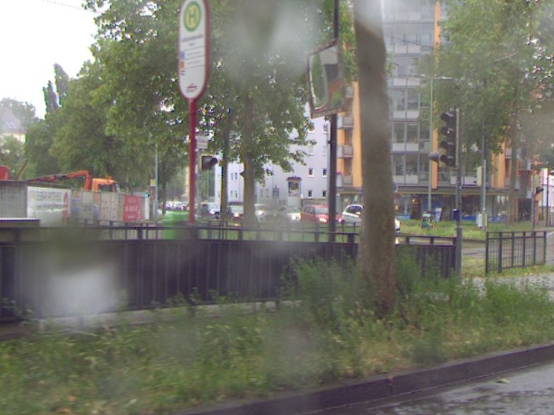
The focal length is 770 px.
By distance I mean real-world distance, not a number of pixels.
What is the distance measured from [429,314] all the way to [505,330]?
4.30 ft

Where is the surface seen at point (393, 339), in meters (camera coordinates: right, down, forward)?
(1.10, 1.21, 7.39)

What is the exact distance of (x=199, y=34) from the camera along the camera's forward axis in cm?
862

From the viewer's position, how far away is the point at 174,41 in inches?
351

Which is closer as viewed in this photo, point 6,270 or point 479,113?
point 6,270

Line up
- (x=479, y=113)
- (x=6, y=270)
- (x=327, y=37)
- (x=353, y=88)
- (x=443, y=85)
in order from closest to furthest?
(x=6, y=270), (x=353, y=88), (x=327, y=37), (x=479, y=113), (x=443, y=85)

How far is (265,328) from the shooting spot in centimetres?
732

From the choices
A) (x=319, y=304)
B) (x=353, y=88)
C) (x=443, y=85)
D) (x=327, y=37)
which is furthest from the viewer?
(x=443, y=85)

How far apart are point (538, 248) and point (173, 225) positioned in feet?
47.2

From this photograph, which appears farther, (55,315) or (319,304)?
(319,304)

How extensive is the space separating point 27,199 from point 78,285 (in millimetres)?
14511

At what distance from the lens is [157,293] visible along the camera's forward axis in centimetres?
835

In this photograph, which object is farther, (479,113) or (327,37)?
(479,113)

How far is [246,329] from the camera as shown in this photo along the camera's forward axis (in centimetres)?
723

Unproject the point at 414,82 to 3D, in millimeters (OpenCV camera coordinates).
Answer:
(9976, -8716, 57082)

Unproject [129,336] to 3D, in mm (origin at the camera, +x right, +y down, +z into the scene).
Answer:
(-1316, 1100, 6833)

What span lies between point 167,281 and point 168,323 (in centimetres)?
174

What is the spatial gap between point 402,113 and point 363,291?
204 ft

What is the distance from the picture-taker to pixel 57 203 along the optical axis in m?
24.9

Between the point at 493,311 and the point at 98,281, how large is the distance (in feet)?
15.0

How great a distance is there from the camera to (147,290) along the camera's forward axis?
826cm

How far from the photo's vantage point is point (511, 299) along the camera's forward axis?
10433 mm

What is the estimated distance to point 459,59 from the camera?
51.9 m
